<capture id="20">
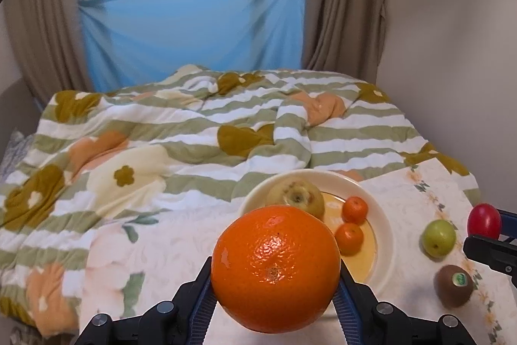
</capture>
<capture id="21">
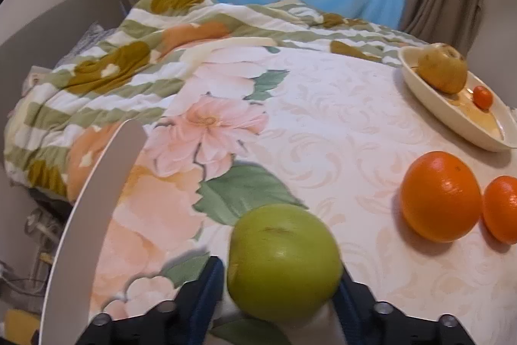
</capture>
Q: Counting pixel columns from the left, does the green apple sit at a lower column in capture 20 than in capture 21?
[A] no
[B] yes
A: A
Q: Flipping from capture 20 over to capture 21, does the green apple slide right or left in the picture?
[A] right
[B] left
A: B
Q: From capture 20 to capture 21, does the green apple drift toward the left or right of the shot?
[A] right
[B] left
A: B
